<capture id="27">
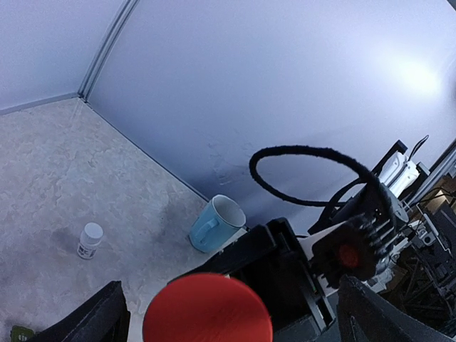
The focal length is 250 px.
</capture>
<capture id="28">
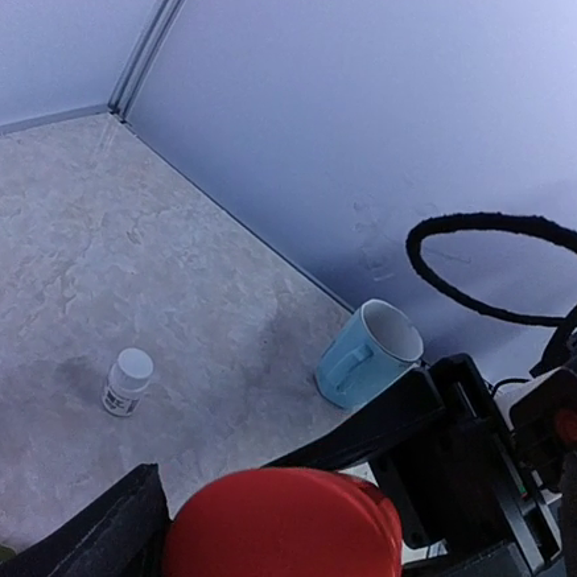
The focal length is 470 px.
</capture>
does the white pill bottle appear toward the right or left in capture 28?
Left
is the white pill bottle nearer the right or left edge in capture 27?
Left
